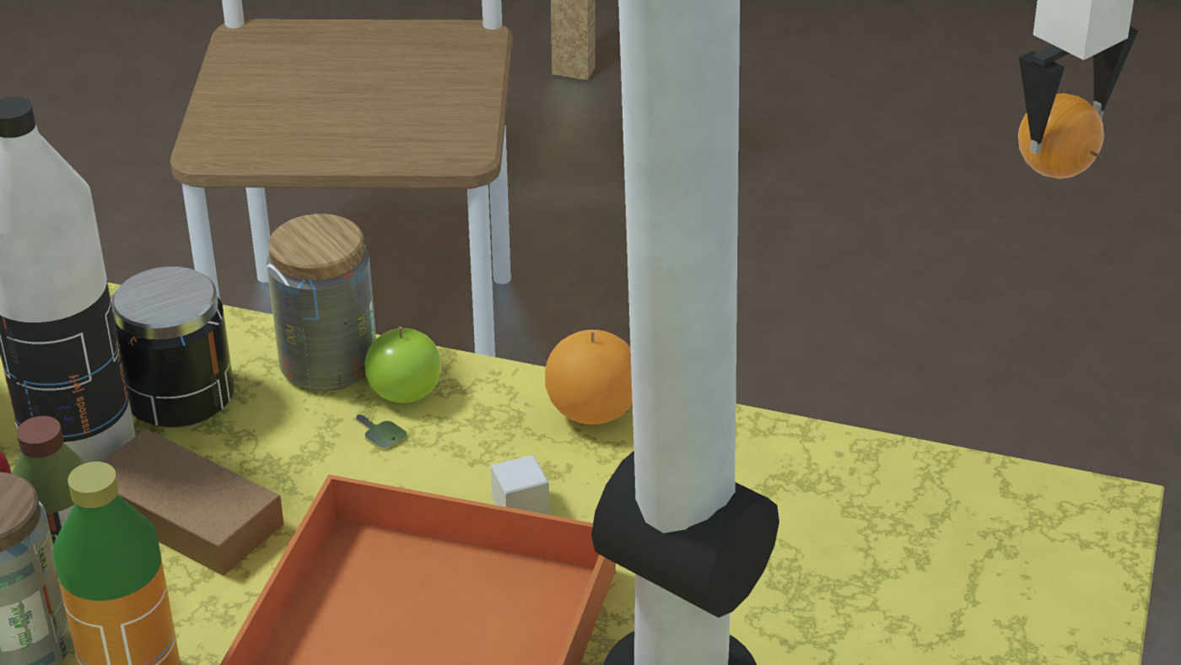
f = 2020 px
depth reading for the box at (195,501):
1.5 m.
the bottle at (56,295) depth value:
1.5 m.
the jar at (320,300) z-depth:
1.6 m.
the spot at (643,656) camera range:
1.3 m.
